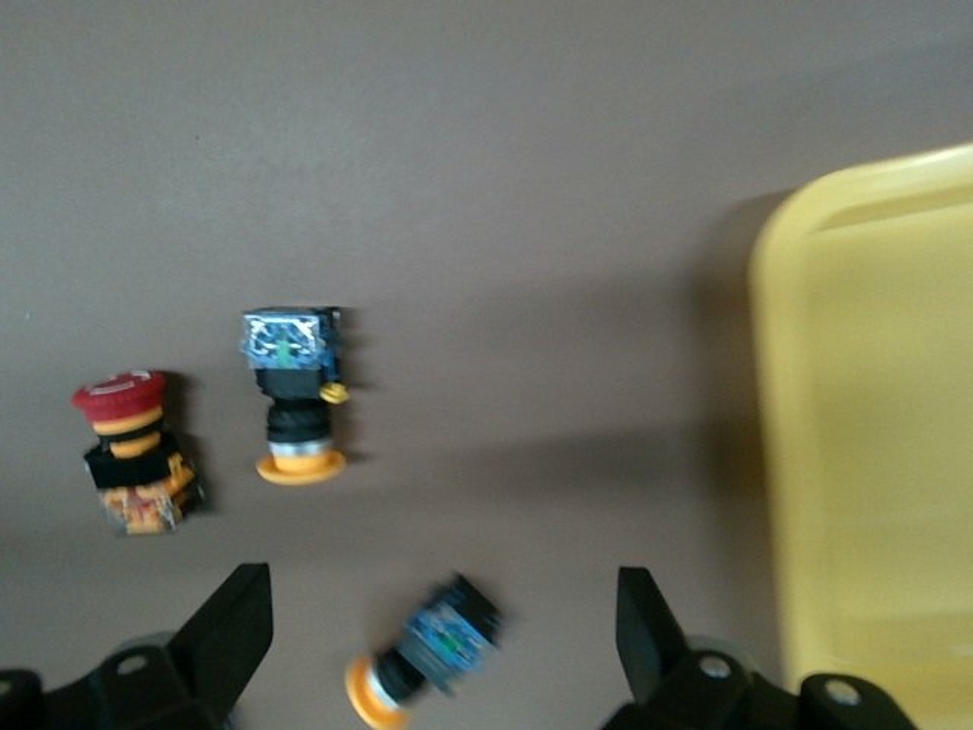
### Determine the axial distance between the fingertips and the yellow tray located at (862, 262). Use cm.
9.5

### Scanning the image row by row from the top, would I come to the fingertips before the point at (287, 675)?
yes

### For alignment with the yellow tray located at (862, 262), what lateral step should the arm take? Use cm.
right 17.1

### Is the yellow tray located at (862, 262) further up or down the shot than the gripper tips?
up

